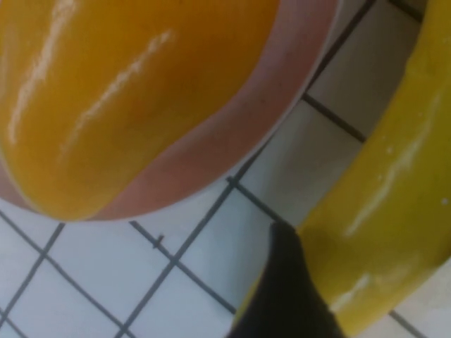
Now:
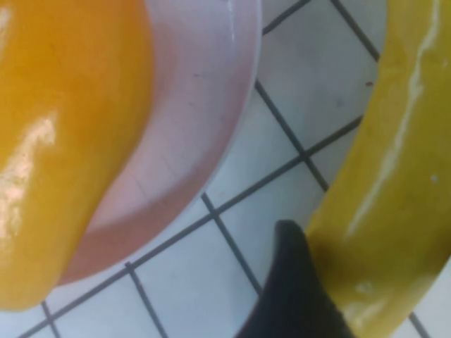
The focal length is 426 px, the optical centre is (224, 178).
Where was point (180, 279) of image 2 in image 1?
[95, 256]
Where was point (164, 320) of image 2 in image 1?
[96, 293]
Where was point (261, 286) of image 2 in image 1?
on the gripper
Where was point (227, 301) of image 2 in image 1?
[137, 260]
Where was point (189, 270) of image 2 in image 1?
[100, 246]
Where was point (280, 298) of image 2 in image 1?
on the gripper
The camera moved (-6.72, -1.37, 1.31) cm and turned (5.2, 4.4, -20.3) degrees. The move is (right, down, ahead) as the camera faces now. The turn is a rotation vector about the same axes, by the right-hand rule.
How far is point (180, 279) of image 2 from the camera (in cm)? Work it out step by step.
Same point in image 1: (95, 256)
Lens distortion: small
Without the rotation = (95, 256) rotated by (-5.2, -4.4, 20.3) degrees = (29, 241)
Parallax in x = 29 - 180 = -151 px
Pixels from centre = 29 - 224 = -195 px
Depth = (focal length * move right - pixels from centre * move ahead) / parallax = (426 * (-6.72) - (-195) * 1.31) / (-151) = (-2862.72 - (-255.45)) / (-151) = -2607.27 / (-151) = 17.3 cm
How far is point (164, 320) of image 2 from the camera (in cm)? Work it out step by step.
Same point in image 1: (96, 293)
Lens distortion: small
Without the rotation = (96, 293) rotated by (-5.2, -4.4, 20.3) degrees = (15, 278)
Parallax in x = 15 - 164 = -149 px
Pixels from centre = 15 - 224 = -209 px
Depth = (focal length * move right - pixels from centre * move ahead) / parallax = (426 * (-6.72) - (-209) * 1.31) / (-149) = (-2862.72 - (-273.79)) / (-149) = -2588.93 / (-149) = 17.4 cm
